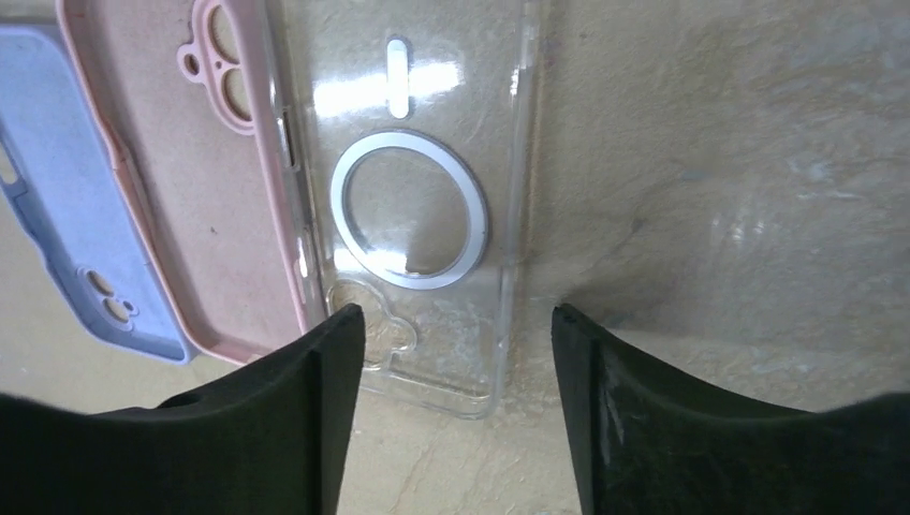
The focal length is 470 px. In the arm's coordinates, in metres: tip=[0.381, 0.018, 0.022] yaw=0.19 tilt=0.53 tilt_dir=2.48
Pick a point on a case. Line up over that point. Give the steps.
Case: pixel (61, 193)
Where the gripper would land: (471, 293)
Offset right in the image ≈ -0.191 m
Offset up in the image ≈ 0.015 m
Image right, in the arm's axes = (cos(yaw), sin(yaw)) = (cos(0.19), sin(0.19)) = (0.982, 0.189)
Image up, in the arm's axes = (-sin(yaw), cos(yaw)) = (-0.189, 0.982)
Move = offset right × image right + offset up × image up = -0.191 × (0.982, 0.189) + 0.015 × (-0.189, 0.982) = (-0.190, -0.021) m
New position = tip + move = (0.381, 0.018) + (-0.190, -0.021) = (0.191, -0.003) m
Length of the move = √((-0.190)² + (-0.021)²) = 0.191 m
Lined up already (within 0.02 m)? 0.191 ≥ 0.02, so no
